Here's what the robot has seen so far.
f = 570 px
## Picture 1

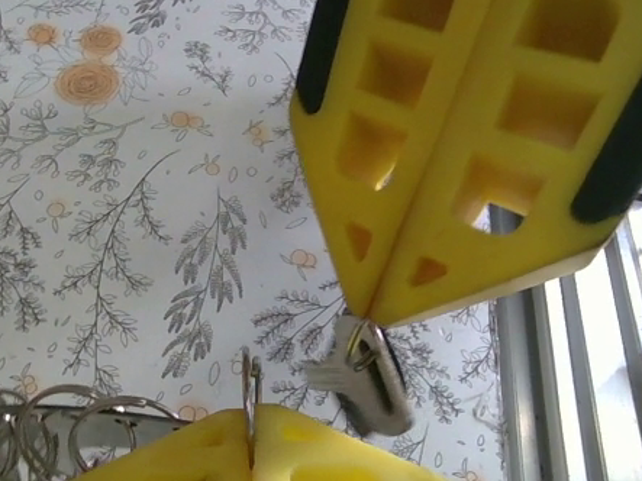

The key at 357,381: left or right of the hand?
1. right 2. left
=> 1
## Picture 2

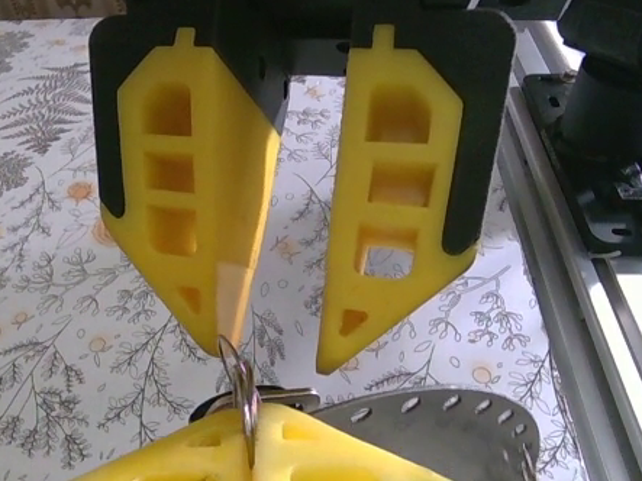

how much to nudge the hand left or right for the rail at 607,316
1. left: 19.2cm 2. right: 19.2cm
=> 2
